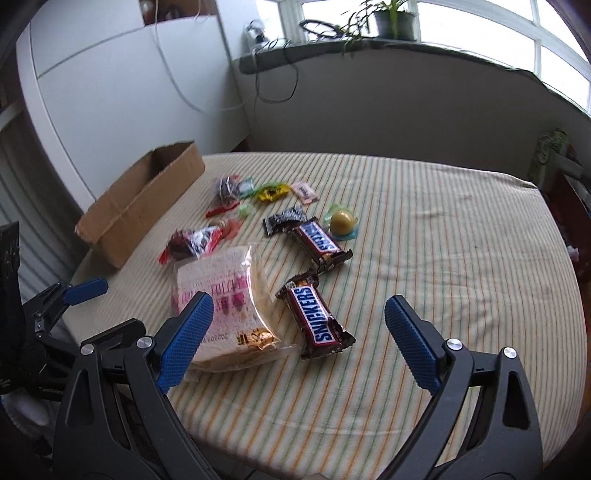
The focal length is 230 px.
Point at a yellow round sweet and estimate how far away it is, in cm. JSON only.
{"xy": [341, 220], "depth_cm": 23.6}
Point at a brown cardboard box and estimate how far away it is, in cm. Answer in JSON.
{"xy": [120, 219], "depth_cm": 24.8}
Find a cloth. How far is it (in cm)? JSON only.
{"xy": [471, 245], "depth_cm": 19.6}
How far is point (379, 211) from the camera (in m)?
0.257
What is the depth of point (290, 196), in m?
0.302
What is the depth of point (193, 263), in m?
0.205
